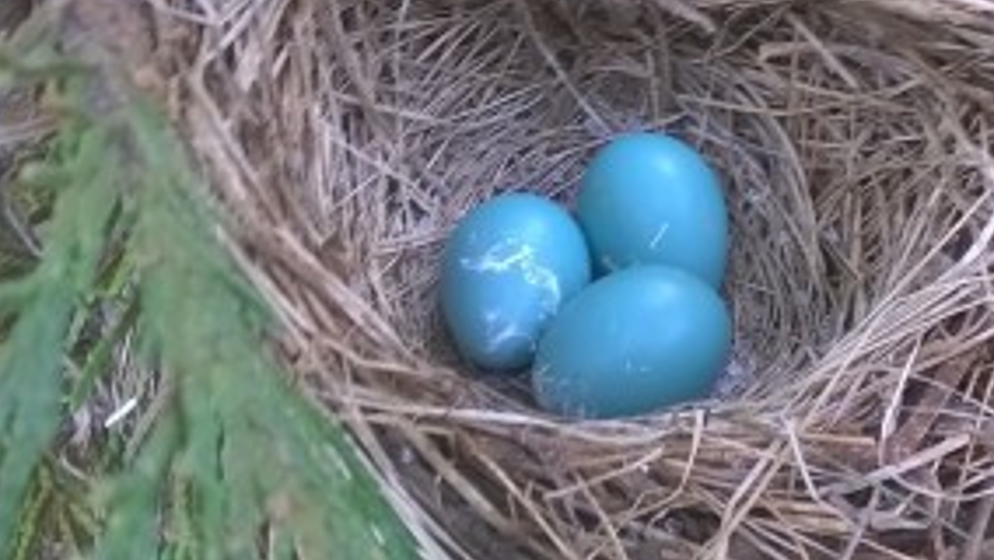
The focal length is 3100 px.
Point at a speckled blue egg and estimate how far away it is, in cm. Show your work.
Position in the image: (635, 344)
Edge pixels: (533, 379), (726, 313)
Apparent size = √((726 − 533)² + (379 − 313)²) = 204 px
Actual size ≈ 2.8 cm
Depth = focal length × actual size ÷ apparent size = 3100 × 2.8 ÷ 204 = 42.5 cm
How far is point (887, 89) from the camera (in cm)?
42.2
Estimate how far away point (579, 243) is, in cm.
45.4
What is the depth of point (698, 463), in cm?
37.0
